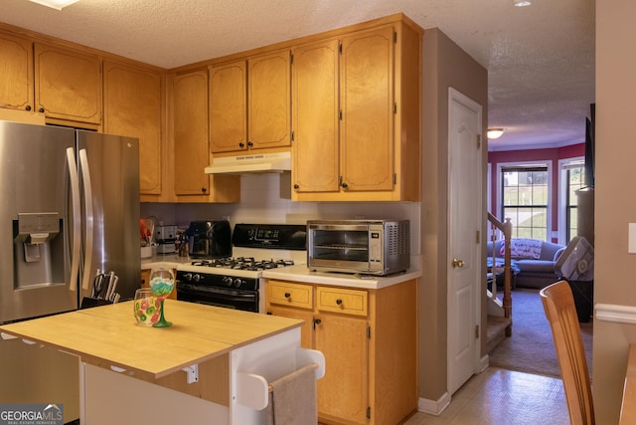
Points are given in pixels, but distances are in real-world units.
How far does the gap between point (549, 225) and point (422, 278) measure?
6.28 m

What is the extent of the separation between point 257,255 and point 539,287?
5.56 meters

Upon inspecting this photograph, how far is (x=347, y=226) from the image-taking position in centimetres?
292

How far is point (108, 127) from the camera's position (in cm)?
358

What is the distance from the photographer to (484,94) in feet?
12.7

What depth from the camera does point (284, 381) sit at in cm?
163

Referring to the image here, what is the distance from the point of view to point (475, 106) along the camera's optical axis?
3684 mm

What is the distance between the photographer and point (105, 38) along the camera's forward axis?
3258mm

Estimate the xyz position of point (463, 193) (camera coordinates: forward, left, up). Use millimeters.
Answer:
(3525, -1050, 136)

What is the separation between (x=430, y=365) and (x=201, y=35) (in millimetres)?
2598

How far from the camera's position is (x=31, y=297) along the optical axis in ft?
9.00

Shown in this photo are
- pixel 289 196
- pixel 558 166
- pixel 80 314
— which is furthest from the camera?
pixel 558 166

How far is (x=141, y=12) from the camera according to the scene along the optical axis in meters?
2.81

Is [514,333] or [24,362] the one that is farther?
[514,333]

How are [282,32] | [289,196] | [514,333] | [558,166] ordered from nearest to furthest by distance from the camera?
1. [282,32]
2. [289,196]
3. [514,333]
4. [558,166]

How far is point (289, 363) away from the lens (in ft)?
5.98

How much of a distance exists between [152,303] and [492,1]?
2.26 m

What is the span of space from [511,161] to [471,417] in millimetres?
6755

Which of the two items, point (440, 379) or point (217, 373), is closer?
point (217, 373)

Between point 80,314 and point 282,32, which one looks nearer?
point 80,314

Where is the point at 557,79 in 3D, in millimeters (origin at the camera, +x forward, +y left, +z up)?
(4176, -2050, 1137)

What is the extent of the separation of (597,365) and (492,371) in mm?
2015

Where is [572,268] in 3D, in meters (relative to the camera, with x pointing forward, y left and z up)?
(5.61, -2.93, -0.64)
